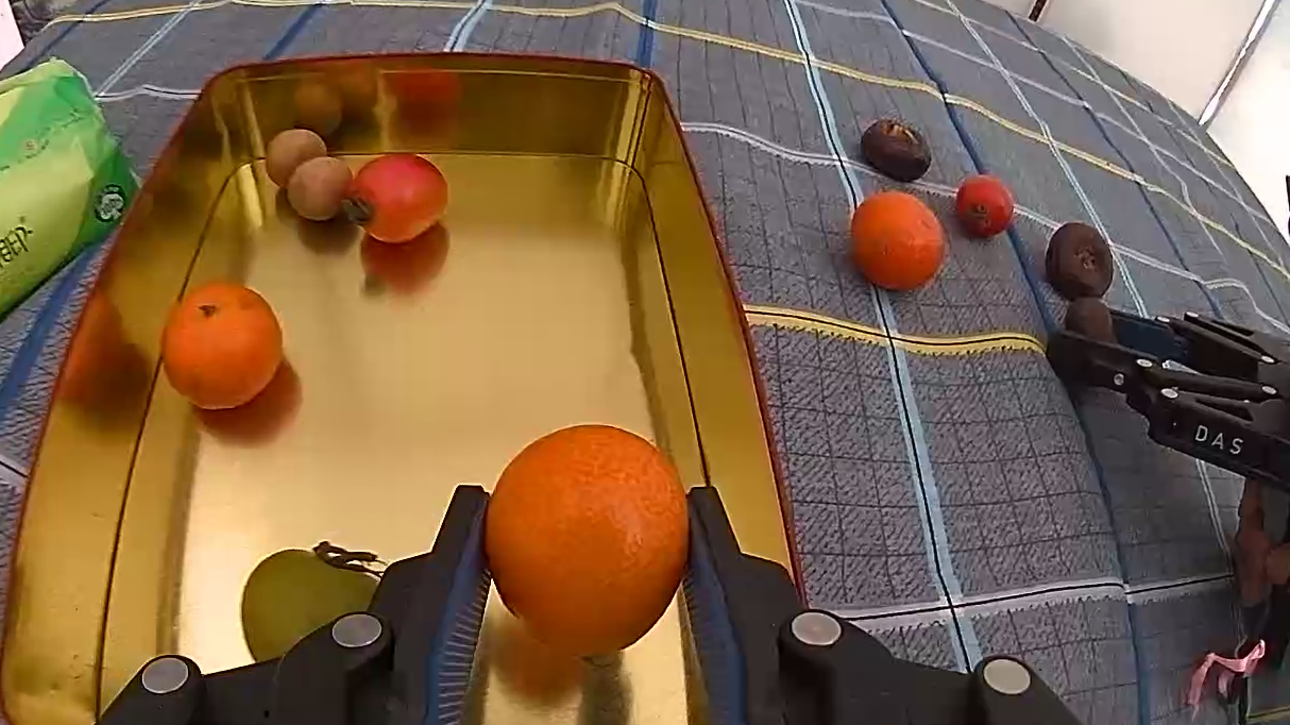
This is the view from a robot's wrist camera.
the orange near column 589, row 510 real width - 3.2 cm
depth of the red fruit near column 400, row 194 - 21.1 cm
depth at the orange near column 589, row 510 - 9.7 cm
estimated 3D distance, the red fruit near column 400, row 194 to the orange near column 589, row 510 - 15.0 cm
